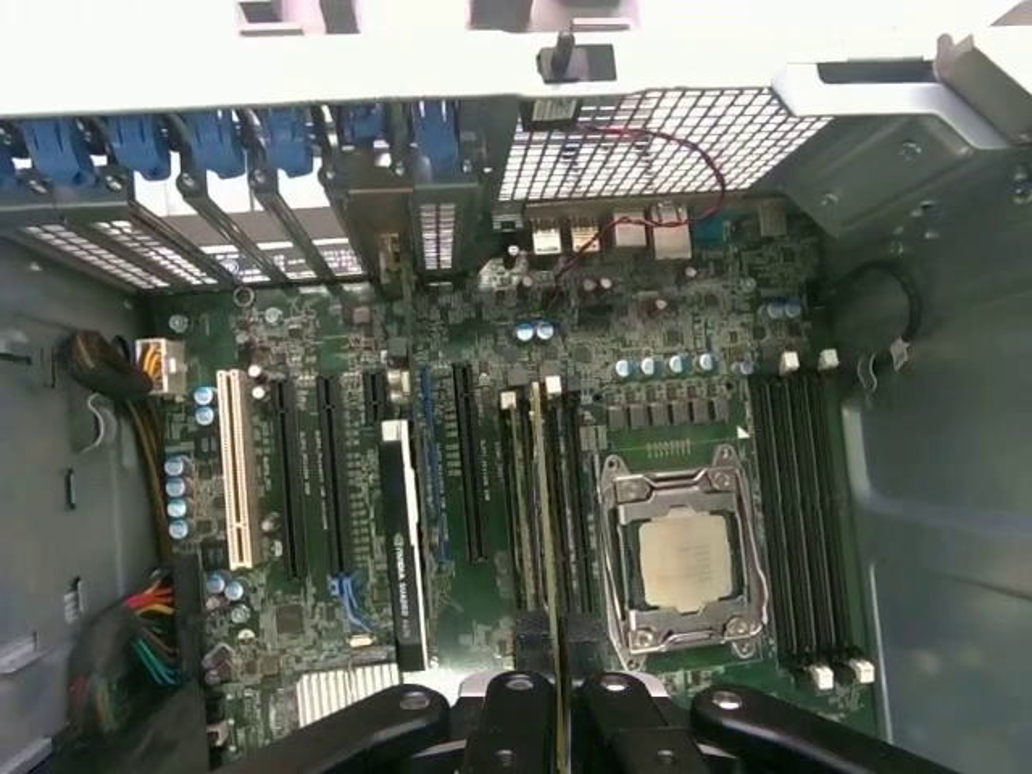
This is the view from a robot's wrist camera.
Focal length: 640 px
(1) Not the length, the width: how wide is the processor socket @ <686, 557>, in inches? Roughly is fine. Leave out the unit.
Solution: 3
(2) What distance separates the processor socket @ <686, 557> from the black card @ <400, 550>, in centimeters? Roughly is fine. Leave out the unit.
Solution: 14
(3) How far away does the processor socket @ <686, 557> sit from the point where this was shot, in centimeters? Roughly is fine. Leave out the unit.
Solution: 30
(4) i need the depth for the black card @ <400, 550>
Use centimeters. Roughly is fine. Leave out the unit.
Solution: 22
